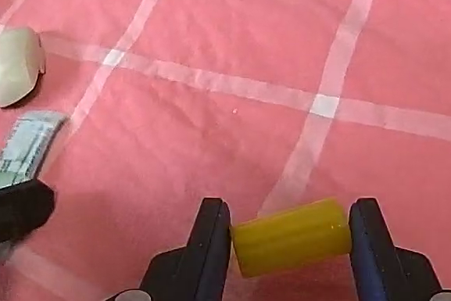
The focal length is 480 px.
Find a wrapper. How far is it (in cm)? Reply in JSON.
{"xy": [26, 149], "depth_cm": 18.3}
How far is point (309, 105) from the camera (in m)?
0.181
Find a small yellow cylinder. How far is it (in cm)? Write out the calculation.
Position in the image: (291, 245)
Opposite edges: (284, 211), (300, 268)
Apparent size = sqrt((300 - 284)^2 + (268 - 211)^2) = 59 px
Real size: about 1.5 cm
Depth = focal length * real size / apparent size = 480 * 1.5 / 59 = 12.2 cm
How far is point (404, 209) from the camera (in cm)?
14.3
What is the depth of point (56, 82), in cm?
21.5
